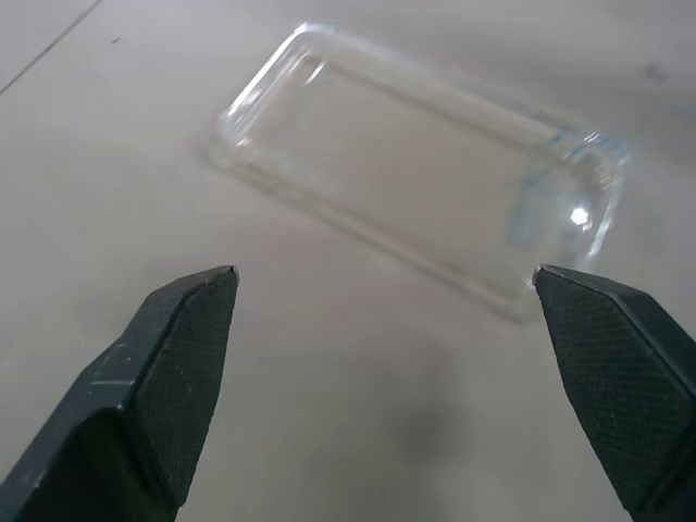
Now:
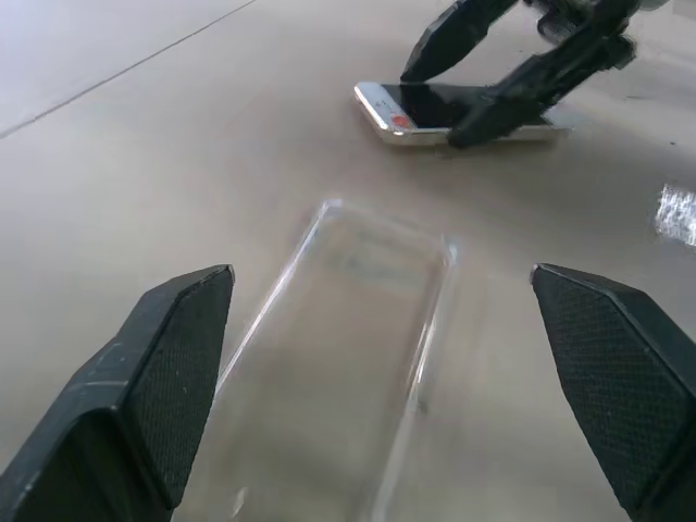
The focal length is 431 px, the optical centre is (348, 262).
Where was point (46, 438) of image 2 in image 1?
on the gripper
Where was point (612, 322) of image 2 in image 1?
on the gripper
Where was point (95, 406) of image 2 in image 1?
on the gripper
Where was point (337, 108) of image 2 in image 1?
out of view
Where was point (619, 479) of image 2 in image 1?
on the gripper
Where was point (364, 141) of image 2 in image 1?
out of view
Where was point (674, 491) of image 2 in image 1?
on the gripper
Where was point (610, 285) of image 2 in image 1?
on the gripper
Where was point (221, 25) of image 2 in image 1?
out of view
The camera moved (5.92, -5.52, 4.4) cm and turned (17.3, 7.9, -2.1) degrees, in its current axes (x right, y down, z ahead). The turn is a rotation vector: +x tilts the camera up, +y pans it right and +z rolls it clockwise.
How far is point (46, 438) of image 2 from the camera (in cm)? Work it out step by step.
Same point in image 1: it moves with the camera, so can't triangulate
Estimated depth ≈ 5.2 cm
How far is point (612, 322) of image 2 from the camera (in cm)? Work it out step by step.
Same point in image 1: it moves with the camera, so can't triangulate
Estimated depth ≈ 7.1 cm
